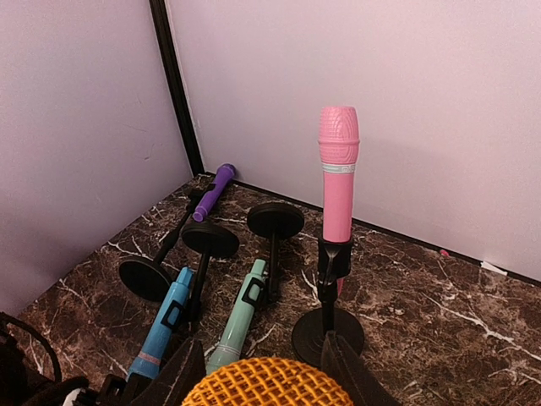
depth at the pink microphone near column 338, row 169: 0.29 meters.
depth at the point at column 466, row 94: 0.36 meters.
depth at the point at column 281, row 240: 0.60 meters.
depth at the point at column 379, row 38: 0.40 meters.
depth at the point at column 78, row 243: 0.64 meters.
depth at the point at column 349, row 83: 0.48 meters.
